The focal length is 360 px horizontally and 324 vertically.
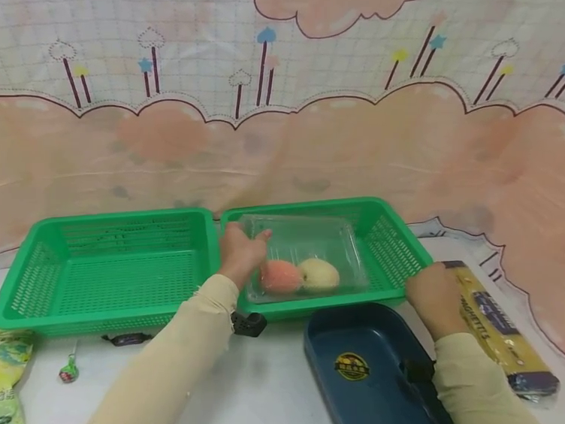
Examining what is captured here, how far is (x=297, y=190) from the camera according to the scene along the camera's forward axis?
0.743m

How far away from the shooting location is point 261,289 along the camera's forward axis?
0.553 meters

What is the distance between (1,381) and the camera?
46.1 centimetres

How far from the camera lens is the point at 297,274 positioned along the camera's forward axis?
62.5 cm

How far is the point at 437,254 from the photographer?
2.743 feet

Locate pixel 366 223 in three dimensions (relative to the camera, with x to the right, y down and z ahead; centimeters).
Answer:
(17.7, 2.9, 80.1)

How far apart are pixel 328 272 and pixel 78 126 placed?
47.4cm

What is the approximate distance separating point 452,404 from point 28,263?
67.6cm

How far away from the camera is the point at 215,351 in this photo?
0.402 metres

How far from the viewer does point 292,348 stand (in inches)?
23.61

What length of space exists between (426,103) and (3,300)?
0.749 metres

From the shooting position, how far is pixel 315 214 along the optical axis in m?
0.758

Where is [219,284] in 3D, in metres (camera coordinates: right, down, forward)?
(-0.080, 0.102, 0.443)

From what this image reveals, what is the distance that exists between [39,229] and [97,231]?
0.335ft

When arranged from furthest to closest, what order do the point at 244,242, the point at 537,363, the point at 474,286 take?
1. the point at 474,286
2. the point at 537,363
3. the point at 244,242

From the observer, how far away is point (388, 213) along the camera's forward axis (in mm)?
746

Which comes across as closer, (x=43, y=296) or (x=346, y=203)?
(x=43, y=296)

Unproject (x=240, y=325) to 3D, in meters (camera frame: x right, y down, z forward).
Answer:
(-0.053, 0.160, 0.448)

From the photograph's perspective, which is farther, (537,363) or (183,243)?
(183,243)

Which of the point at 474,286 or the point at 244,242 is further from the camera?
the point at 474,286

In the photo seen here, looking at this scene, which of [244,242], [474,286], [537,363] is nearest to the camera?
[244,242]

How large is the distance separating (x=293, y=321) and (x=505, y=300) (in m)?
0.411

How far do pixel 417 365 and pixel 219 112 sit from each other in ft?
1.737
